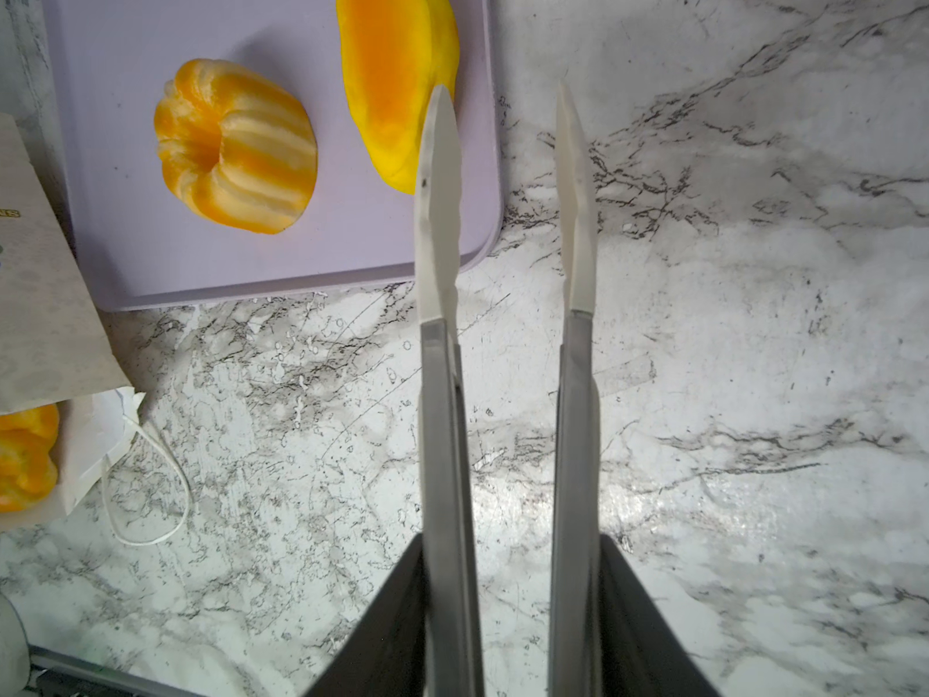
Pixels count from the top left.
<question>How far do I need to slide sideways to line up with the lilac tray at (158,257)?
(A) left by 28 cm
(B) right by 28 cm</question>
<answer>A</answer>
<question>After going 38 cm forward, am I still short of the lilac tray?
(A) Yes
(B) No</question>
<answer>B</answer>
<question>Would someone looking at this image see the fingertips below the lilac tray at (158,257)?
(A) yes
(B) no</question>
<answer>A</answer>
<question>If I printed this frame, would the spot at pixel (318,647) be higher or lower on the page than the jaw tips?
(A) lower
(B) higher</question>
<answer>A</answer>
